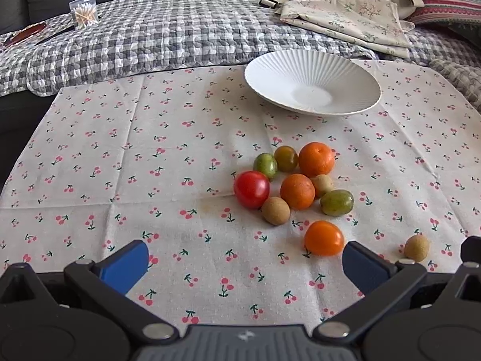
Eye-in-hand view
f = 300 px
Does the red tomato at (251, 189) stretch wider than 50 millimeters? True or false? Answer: False
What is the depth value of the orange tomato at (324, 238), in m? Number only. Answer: 0.257
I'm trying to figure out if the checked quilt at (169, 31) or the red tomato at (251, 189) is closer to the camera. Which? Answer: red tomato
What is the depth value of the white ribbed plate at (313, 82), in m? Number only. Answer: 0.483
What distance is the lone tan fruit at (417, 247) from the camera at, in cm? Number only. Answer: 24.7
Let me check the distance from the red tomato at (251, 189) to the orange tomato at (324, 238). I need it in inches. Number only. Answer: 3.4
